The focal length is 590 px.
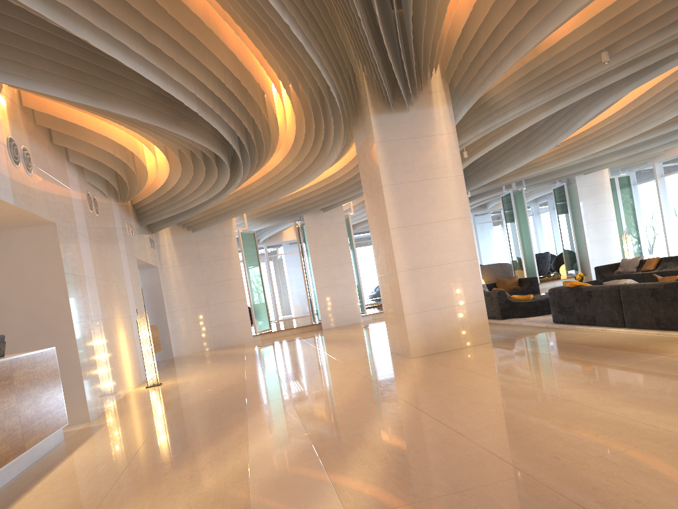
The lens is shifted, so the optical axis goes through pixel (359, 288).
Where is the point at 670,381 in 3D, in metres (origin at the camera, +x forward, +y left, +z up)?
(4.65, -2.46, -0.74)

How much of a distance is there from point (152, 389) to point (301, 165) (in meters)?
5.30

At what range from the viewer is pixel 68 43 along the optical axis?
5.67 metres

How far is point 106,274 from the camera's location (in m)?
9.99

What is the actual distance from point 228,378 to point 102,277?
264cm

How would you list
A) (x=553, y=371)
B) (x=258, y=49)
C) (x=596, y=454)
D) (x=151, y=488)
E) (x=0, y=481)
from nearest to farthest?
1. (x=596, y=454)
2. (x=151, y=488)
3. (x=0, y=481)
4. (x=553, y=371)
5. (x=258, y=49)

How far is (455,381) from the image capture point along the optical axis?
6.15 metres

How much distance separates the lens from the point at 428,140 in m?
8.54

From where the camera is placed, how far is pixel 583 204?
1962cm

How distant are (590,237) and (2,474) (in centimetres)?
1846

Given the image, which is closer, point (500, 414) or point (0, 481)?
point (500, 414)

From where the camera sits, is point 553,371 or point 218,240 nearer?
point 553,371

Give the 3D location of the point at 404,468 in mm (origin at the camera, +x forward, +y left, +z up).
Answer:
(3629, -281, -1114)

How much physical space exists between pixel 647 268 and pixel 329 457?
12.3m

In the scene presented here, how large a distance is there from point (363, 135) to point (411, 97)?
922mm

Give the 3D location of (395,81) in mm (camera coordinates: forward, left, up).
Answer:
(8469, -523, 2977)

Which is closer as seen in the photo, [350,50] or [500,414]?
[500,414]

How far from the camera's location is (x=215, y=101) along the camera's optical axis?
7.38m

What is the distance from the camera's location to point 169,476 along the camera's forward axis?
4377 mm

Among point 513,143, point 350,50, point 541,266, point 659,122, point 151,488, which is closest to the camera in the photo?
point 151,488

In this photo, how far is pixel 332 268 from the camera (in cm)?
1792

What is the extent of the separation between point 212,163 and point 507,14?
6450 millimetres

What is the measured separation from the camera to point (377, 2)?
18.4 ft
